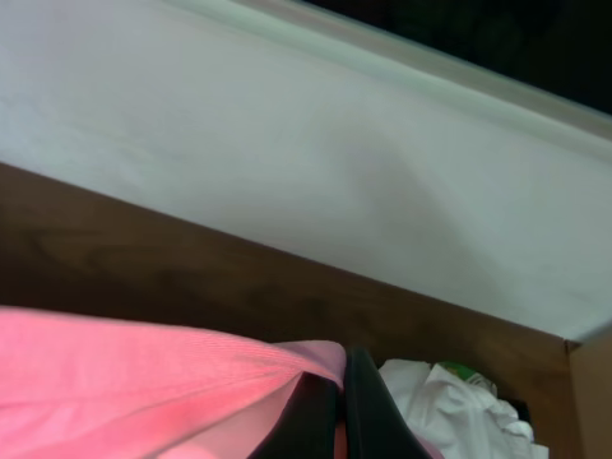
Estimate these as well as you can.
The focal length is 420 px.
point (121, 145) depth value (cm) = 59.6
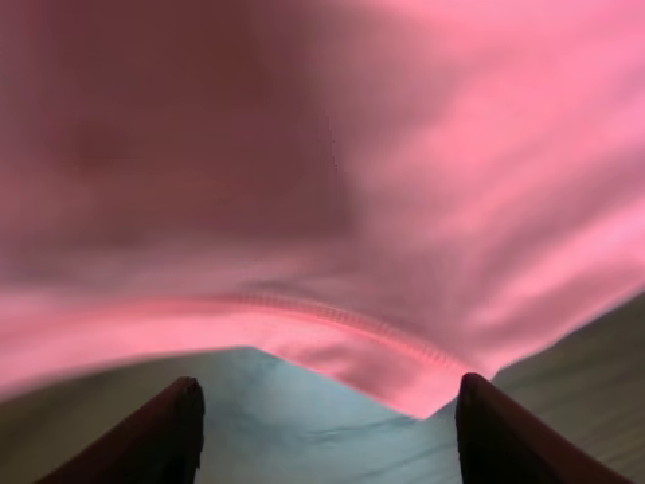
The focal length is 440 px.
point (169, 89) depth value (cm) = 12.8
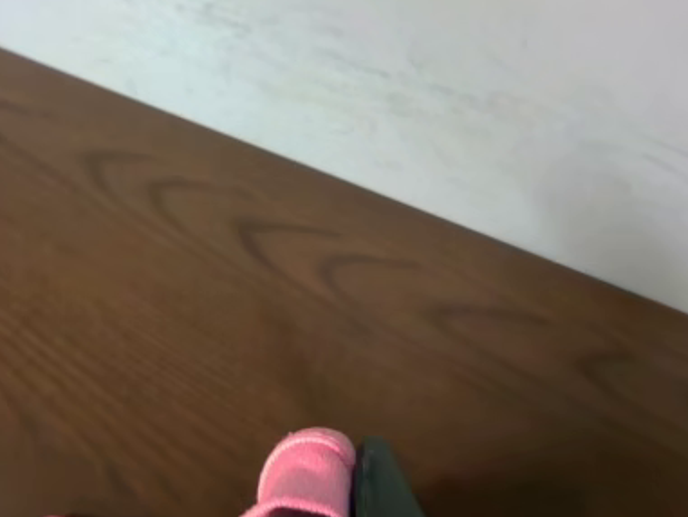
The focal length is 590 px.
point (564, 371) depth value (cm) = 47.8
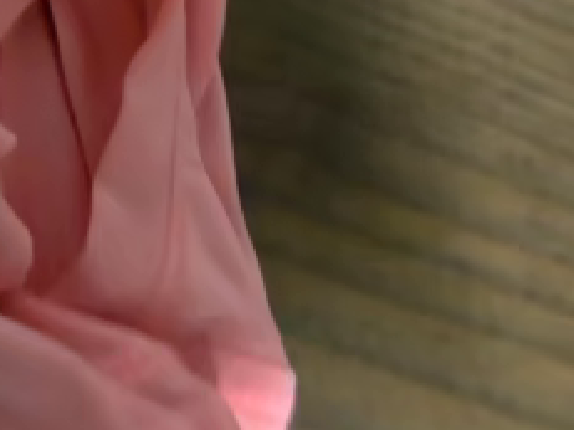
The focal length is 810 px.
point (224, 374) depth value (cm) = 13.2
